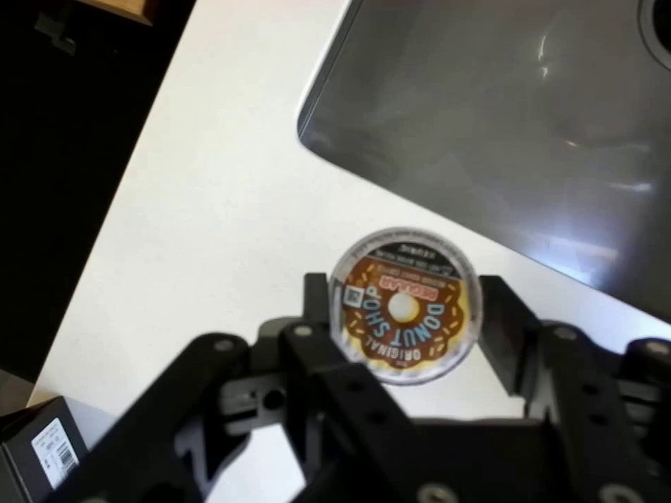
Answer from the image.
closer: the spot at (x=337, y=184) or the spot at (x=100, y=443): the spot at (x=100, y=443)
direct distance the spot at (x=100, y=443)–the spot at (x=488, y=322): 11.4 centimetres
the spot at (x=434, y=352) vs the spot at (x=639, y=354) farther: the spot at (x=434, y=352)
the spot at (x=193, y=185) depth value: 31.0 centimetres
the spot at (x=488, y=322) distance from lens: 15.9 centimetres
